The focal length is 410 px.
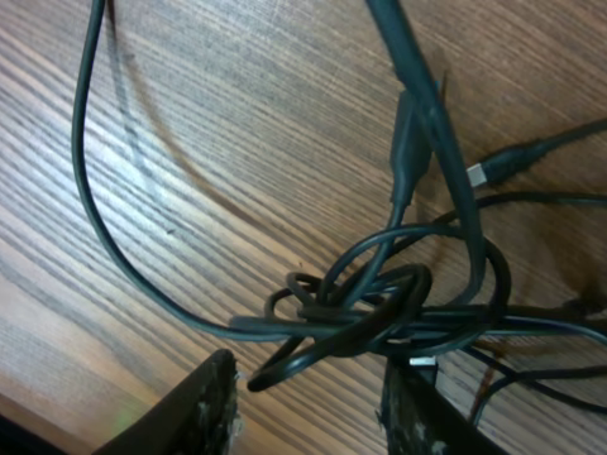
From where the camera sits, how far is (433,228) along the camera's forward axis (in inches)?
5.96

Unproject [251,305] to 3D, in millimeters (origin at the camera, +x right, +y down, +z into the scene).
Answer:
(-25, 37, 194)

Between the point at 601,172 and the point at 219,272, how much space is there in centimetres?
15.8

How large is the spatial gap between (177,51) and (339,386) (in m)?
0.166

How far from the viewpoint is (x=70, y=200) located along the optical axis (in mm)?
193

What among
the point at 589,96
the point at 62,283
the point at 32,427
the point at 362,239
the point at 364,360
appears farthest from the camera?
the point at 32,427

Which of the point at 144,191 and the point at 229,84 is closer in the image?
the point at 229,84

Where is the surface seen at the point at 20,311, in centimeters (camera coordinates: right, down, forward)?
(-15.6, 4.7, 22.9)

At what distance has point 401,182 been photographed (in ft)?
0.460

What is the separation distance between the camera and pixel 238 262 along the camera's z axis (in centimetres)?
18.6

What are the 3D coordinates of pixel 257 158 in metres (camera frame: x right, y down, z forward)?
(-0.018, -0.028, 0.166)

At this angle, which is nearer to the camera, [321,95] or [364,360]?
[321,95]

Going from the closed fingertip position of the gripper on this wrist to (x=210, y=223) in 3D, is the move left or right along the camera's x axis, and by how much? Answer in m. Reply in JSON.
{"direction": "left", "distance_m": 0.042}

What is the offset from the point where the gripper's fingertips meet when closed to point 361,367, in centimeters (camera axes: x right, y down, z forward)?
(2.6, 3.3, 9.9)

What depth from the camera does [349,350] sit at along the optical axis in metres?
0.105

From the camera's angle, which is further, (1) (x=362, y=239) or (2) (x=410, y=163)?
(1) (x=362, y=239)

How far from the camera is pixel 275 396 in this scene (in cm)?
21.3

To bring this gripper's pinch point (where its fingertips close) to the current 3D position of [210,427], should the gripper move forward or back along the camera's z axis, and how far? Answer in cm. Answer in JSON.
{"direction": "back", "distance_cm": 2.1}

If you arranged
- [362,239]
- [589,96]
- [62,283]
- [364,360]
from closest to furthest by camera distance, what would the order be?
[589,96], [362,239], [364,360], [62,283]

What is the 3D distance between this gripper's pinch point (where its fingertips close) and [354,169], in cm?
8.7

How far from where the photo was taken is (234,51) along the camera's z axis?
0.152 metres

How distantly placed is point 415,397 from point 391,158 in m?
0.093

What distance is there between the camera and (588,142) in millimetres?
138

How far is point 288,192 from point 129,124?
0.238ft

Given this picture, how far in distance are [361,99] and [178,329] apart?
14.3cm

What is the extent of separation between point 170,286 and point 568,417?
19.5 centimetres

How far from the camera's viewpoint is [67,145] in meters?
0.182
